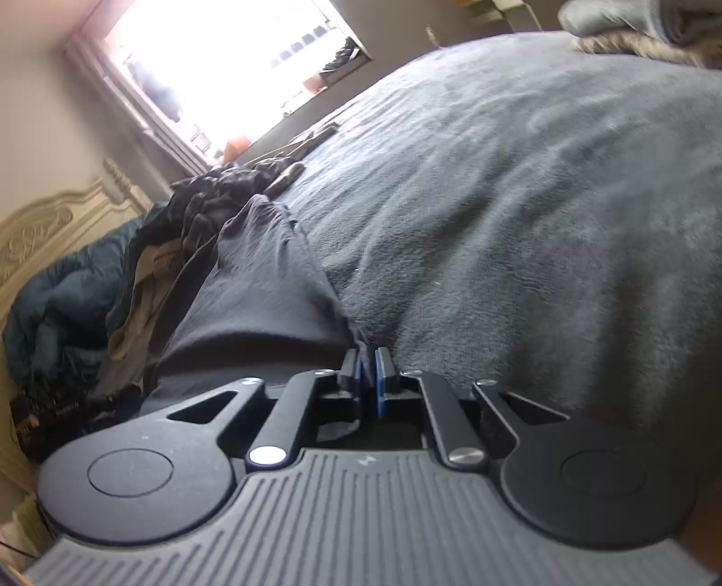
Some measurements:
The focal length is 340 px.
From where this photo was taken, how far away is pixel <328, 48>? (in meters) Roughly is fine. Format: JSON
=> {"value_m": 2.32}
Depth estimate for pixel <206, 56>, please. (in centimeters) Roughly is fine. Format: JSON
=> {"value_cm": 213}
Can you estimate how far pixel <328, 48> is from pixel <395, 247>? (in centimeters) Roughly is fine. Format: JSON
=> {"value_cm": 289}
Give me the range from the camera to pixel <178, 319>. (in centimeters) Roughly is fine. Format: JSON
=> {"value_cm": 41}
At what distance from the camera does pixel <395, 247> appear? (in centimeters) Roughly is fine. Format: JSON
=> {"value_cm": 21}
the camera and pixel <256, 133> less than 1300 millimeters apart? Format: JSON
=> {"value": false}
